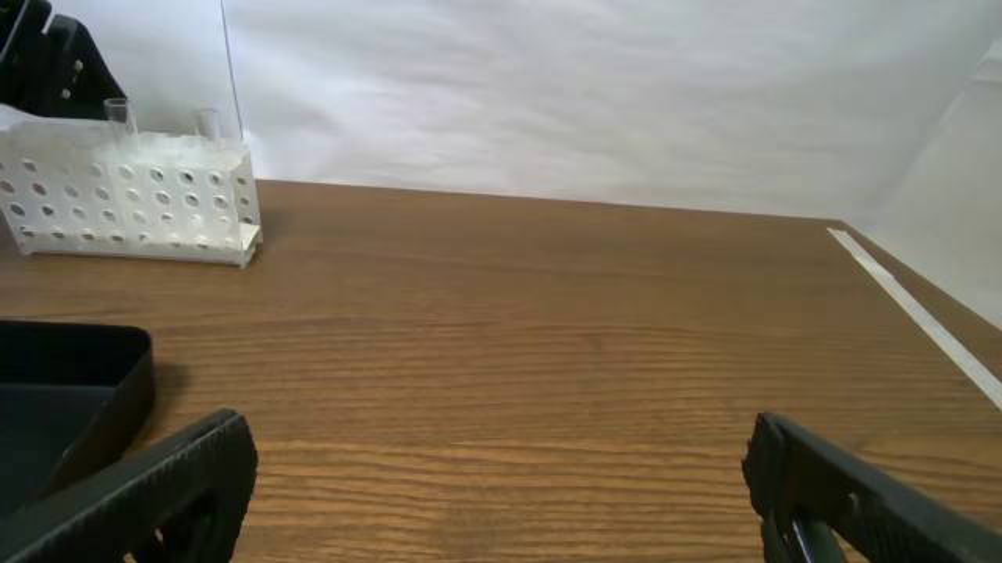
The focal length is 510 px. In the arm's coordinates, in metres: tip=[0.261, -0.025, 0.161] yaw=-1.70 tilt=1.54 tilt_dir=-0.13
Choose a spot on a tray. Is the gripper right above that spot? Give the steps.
Tray: at (74, 366)
Spot straight below the gripper: below the image
Error right in the image ≈ -0.242 m
Error up in the image ≈ 0.164 m
Image right, in the arm's axes = (cos(yaw), sin(yaw)) = (cos(-1.70), sin(-1.70)) = (-0.129, -0.992)
Image up, in the arm's axes = (-sin(yaw), cos(yaw)) = (0.992, -0.129)
Move = error right · image right + error up · image up = -0.242 · (-0.129, -0.992) + 0.164 · (0.992, -0.129) = (0.194, 0.219) m
New position = tip + move = (0.261, -0.025) + (0.194, 0.219) = (0.455, 0.194) m
Distance to move = √(0.194² + 0.219²) = 0.293 m
Lined up (within 0.02 m)? 0.293 ≥ 0.02, so no
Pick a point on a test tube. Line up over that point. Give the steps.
Test tube: at (119, 114)
Spot straight below the gripper: below the image
Error right in the image ≈ -0.294 m
Error up in the image ≈ 0.327 m
Image right, in the arm's axes = (cos(yaw), sin(yaw)) = (cos(-1.70), sin(-1.70)) = (-0.129, -0.992)
Image up, in the arm's axes = (-sin(yaw), cos(yaw)) = (0.992, -0.129)
Move = error right · image right + error up · image up = -0.294 · (-0.129, -0.992) + 0.327 · (0.992, -0.129) = (0.362, 0.249) m
New position = tip + move = (0.261, -0.025) + (0.362, 0.249) = (0.623, 0.224) m
Distance to move = √(0.362² + 0.249²) = 0.439 m
Lined up before moving (within 0.02 m)? 0.439 ≥ 0.02, so no
